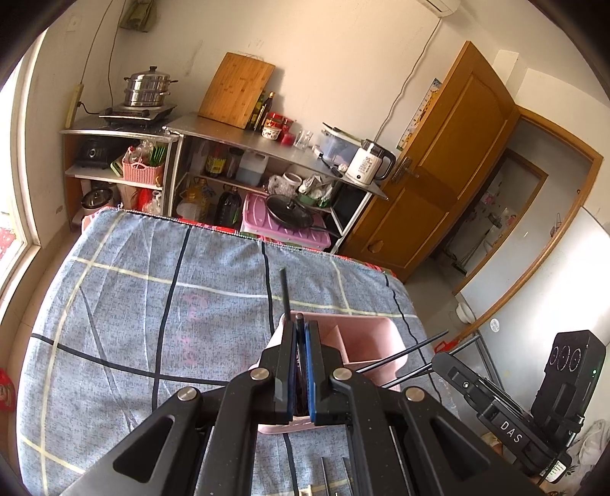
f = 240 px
Input: Which of these two is further from the camera: point (448, 176), point (349, 305)? Tell me briefly.
Output: Probably point (448, 176).
Input: What's the length of the vector from point (462, 118) to point (268, 419)? Answer in a sentence.
Output: The distance is about 166.0 cm.
Input: Are the camera and point (462, 118) less than 200 cm apart? Reply YES or NO.
Output: YES.
Input: Point (426, 152) is how far from the camera? Tell me briefly.
Output: Depth: 114.9 cm.
Input: For this image, determine the depth of point (268, 419). Tell me briefly.
Output: Depth: 6.7 cm.
Input: point (421, 150) or point (161, 294) nearer to camera
Tell me briefly.
Output: Closer: point (161, 294)
